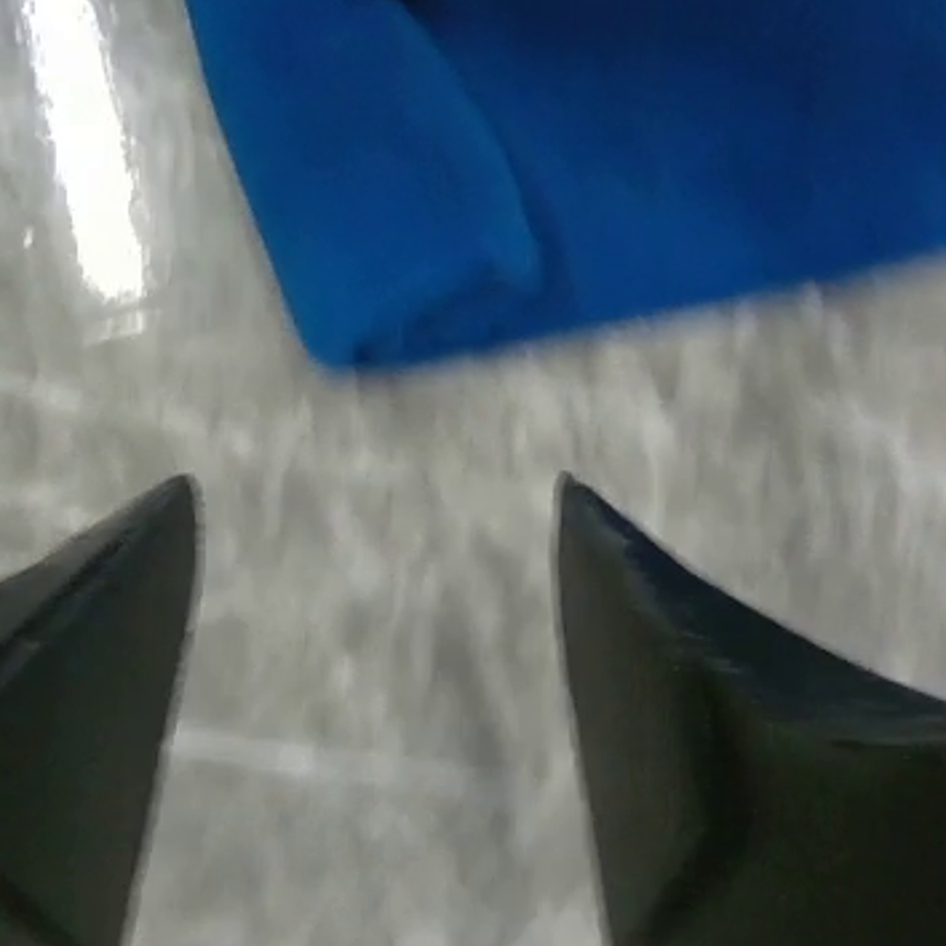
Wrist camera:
Q: How far is the fingertip position from the royal blue towel at 656,145? I need it in millimetres.
A: 150
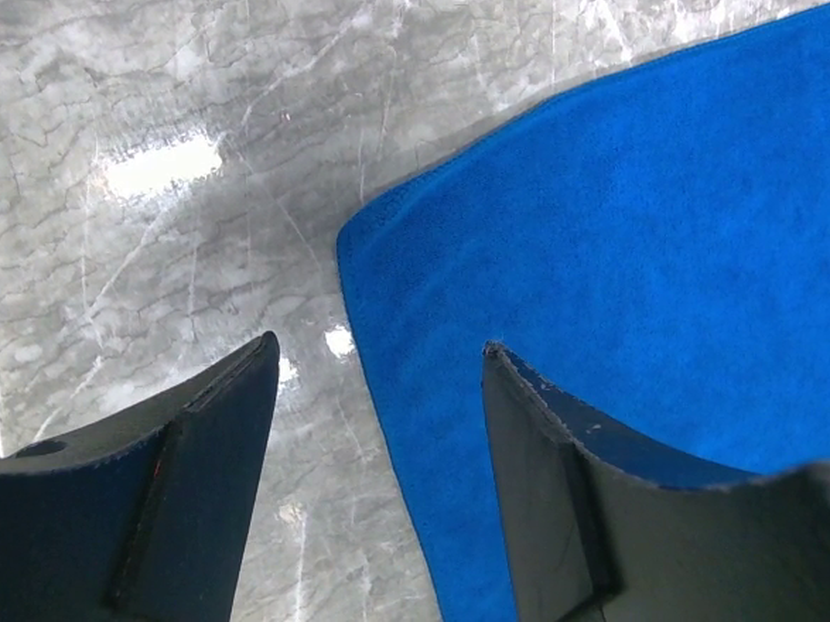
Q: How far is the fingertip position from the towel at 629,226? I need it in millimetres.
A: 182
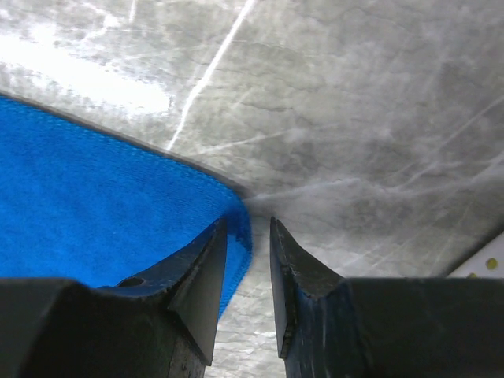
Q: How far is the fingertip position from the towel at 94,205? I need it in millimetres.
A: 74
